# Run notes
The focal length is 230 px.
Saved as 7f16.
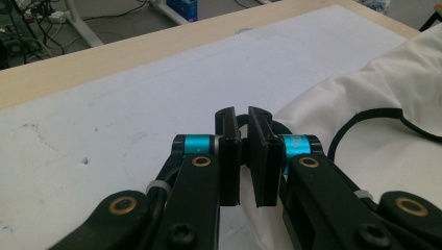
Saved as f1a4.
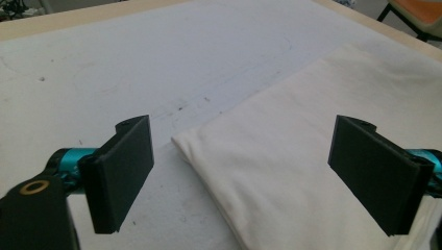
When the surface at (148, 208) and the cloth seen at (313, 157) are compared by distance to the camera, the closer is the surface at (148, 208).
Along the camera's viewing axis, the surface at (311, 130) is 240 millimetres out.
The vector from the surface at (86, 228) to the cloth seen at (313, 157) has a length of 197 millimetres.
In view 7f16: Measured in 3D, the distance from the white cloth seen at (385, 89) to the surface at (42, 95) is 337 millimetres.
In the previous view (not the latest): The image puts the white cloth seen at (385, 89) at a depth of 210 millimetres.
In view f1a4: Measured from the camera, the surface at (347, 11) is 497 millimetres away.
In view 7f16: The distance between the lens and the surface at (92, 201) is 165 millimetres.
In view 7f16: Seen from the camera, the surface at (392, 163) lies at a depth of 219 millimetres.
